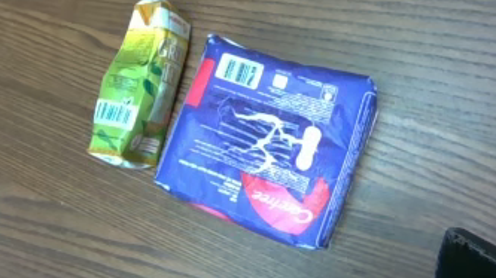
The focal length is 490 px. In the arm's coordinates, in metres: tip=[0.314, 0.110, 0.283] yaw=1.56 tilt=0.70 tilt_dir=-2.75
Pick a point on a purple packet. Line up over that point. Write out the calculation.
Purple packet: at (279, 115)
Where the gripper would land: (312, 202)
Offset right in the picture: about -0.021 m
Offset up in the picture: about 0.057 m
Picture right, in the arm's axes = (cos(yaw), sin(yaw)) = (cos(1.56), sin(1.56)) = (0.011, 1.000)
Picture up, in the arm's axes = (-sin(yaw), cos(yaw)) = (-1.000, 0.011)
Move = offset right * picture right + offset up * picture up = -0.021 * (0.011, 1.000) + 0.057 * (-1.000, 0.011) = (-0.057, -0.020) m
New position = tip + move = (0.314, 0.110) + (-0.057, -0.020) = (0.257, 0.090) m
Length of the move = sqrt((-0.057)^2 + (-0.020)^2) = 0.060 m
Already lined up (within 0.02 m)? 0.060 >= 0.02, so no
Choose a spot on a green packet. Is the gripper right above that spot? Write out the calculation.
Green packet: at (139, 83)
Where the gripper would land: (312, 202)
Offset right in the picture: about -0.131 m
Offset up in the picture: about 0.087 m
Picture right, in the arm's axes = (cos(yaw), sin(yaw)) = (cos(1.56), sin(1.56)) = (0.011, 1.000)
Picture up, in the arm's axes = (-sin(yaw), cos(yaw)) = (-1.000, 0.011)
Move = offset right * picture right + offset up * picture up = -0.131 * (0.011, 1.000) + 0.087 * (-1.000, 0.011) = (-0.088, -0.130) m
New position = tip + move = (0.314, 0.110) + (-0.088, -0.130) = (0.226, -0.020) m
Length of the move = sqrt((-0.088)^2 + (-0.130)^2) = 0.157 m
Lined up (within 0.02 m)? 0.157 >= 0.02, so no
